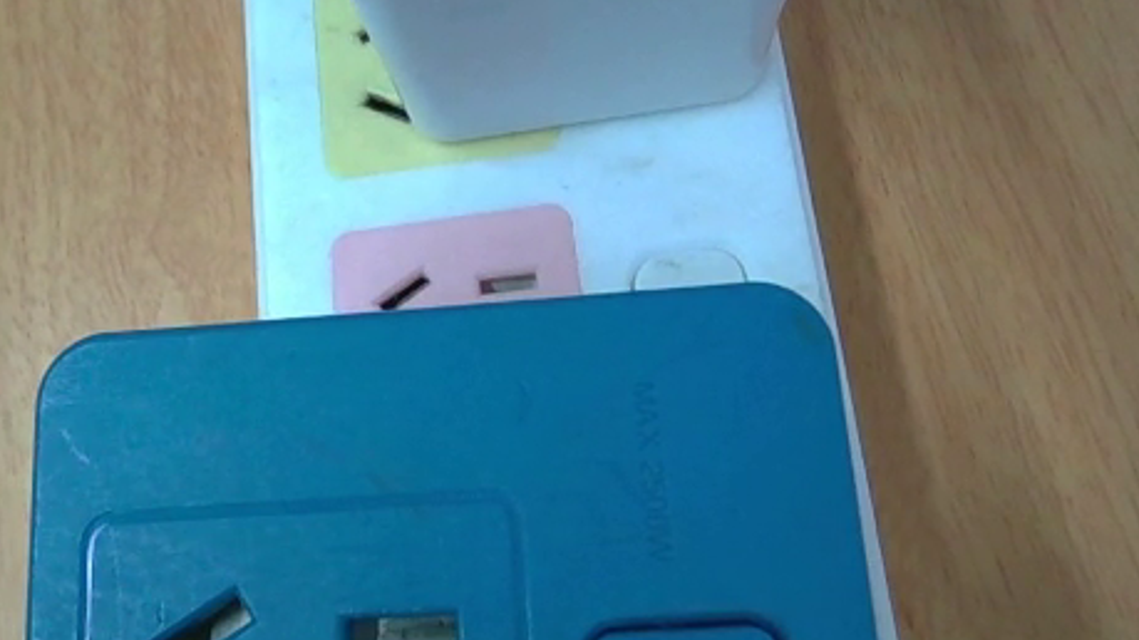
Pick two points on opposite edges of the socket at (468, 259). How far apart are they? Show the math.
Physical size ≈ 3.4 cm
Opposite edges: (334, 275), (575, 248)
Size in pixels = sqrt((575 - 334)^2 + (275 - 248)^2) = 243 px
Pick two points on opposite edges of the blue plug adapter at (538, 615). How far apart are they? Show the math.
Physical size ≈ 5.9 cm
Opposite edges: (31, 615), (869, 615)
Size in pixels = 869 - 31 = 838 px
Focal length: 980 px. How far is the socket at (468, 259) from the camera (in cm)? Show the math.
Distance from the camera = focal length * physical size / size in pixels = 980 * 3.4 / 243 = 13.7 cm
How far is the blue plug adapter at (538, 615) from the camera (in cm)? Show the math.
Distance from the camera = focal length * physical size / size in pixels = 980 * 5.9 / 838 = 6.9 cm
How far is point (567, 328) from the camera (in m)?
0.071
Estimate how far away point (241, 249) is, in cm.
17.2
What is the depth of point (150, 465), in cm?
7.2
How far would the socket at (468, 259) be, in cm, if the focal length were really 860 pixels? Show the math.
Distance from the camera = focal length * physical size / size in pixels = 860 * 3.4 / 243 = 12.0 cm
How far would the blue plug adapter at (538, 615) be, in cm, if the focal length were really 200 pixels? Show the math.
Distance from the camera = focal length * physical size / size in pixels = 200 * 5.9 / 838 = 1.4 cm
